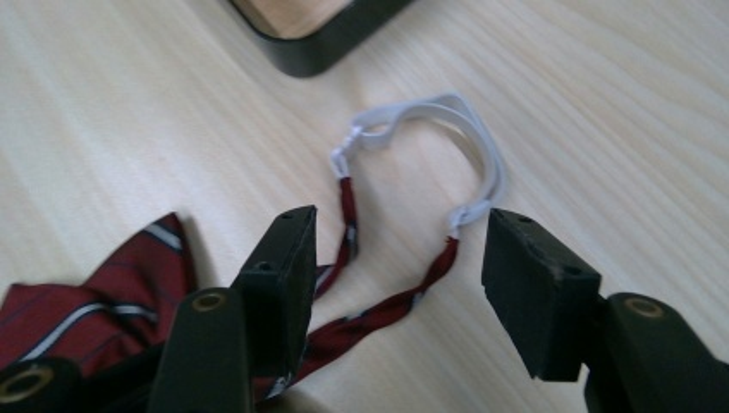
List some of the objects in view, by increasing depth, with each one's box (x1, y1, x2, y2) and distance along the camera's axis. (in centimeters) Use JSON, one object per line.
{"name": "black tray", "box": [232, 0, 413, 77], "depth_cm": 14.8}
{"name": "dark red striped bow tie", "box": [0, 177, 457, 399], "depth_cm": 15.2}

